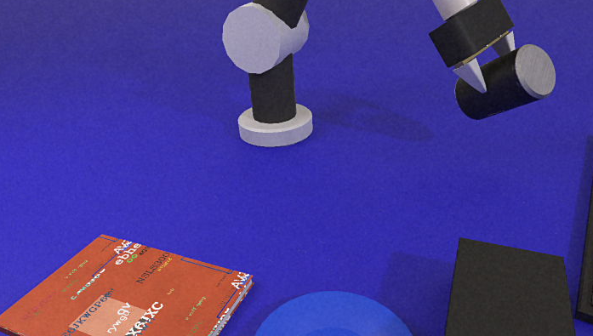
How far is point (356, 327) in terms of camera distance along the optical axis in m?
0.402

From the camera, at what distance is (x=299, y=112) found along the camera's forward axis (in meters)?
0.797

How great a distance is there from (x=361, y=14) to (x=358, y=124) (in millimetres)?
1077

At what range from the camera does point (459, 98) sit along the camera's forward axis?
0.633 meters

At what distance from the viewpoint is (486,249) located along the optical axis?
412mm

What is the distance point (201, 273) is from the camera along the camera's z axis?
1.545 feet

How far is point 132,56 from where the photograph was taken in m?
1.391

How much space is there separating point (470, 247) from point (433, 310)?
73mm

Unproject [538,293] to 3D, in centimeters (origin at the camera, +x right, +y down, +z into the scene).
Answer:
(20.4, 10.6, 36.1)

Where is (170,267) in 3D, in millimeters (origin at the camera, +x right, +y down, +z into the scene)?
(-143, 113, 482)

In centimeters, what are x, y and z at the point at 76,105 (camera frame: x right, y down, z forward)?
(-52.5, -15.0, 101.7)

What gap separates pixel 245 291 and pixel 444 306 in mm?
205

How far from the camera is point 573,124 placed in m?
0.763

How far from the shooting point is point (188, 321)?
16.23 inches

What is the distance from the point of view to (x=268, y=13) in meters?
0.651

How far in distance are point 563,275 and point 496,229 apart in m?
0.150
